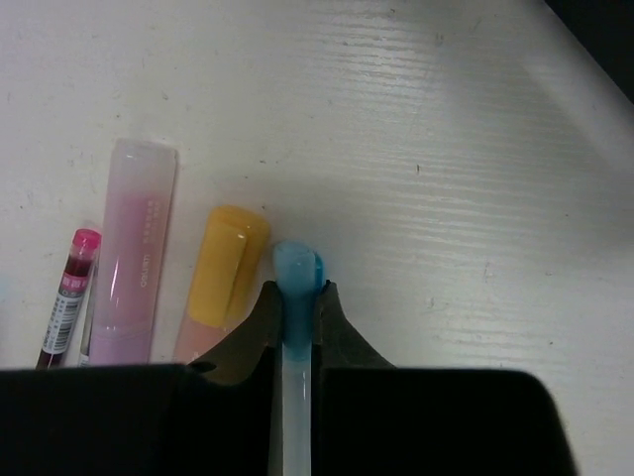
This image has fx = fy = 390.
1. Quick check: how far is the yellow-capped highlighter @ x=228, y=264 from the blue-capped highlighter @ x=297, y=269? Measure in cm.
Around 2.8 centimetres.
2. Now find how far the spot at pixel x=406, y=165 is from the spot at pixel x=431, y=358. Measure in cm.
Around 7.9 centimetres.
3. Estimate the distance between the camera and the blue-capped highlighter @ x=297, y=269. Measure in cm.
Around 13.5 centimetres.
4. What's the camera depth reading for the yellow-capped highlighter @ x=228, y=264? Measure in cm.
Around 14.6 centimetres.
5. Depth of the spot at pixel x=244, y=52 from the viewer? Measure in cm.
Around 14.1 centimetres.
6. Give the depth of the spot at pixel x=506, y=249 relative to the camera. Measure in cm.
Around 14.7 centimetres.
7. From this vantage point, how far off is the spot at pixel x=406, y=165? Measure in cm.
Around 14.4 centimetres.
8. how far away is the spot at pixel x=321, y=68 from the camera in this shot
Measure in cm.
Around 14.0 centimetres.
